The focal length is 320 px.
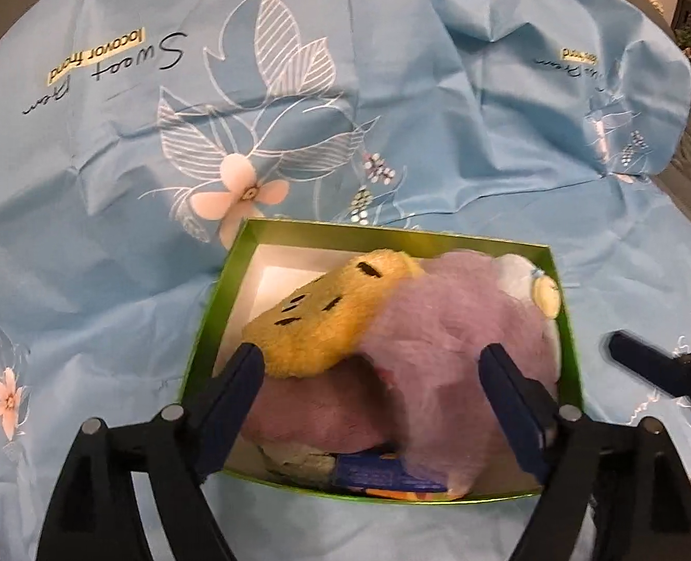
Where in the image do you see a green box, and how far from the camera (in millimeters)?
[374, 230], 254 millimeters

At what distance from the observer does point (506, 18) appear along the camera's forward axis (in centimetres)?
22.0

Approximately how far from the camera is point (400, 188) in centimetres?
34.5

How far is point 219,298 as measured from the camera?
230 mm

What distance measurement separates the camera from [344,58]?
0.199m

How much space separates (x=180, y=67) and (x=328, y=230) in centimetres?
18.4

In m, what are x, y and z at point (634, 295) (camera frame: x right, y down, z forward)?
(0.362, 0.026, 0.279)

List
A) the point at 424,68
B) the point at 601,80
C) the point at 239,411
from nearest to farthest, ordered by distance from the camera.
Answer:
the point at 239,411
the point at 424,68
the point at 601,80

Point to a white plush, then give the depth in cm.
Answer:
(520, 264), 19.8 cm

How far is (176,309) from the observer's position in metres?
0.300

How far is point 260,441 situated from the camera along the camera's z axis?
0.169 m

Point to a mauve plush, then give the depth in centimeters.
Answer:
(311, 412), 17.0 centimeters

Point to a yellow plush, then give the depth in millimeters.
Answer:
(321, 317), 158 millimeters

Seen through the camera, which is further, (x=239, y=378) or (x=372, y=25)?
(x=372, y=25)

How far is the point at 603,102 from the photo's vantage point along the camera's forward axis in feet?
0.986

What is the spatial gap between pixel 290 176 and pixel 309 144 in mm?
34

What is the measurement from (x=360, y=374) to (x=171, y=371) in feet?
0.628

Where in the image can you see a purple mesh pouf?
[452,333]

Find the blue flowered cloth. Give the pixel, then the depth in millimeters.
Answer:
(426, 78), 258 millimeters

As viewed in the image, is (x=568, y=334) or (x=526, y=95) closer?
(x=568, y=334)

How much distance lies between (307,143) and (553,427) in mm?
241

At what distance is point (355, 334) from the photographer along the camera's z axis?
15.8 centimetres

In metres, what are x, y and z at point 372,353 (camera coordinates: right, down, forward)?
(0.013, 0.036, 0.154)
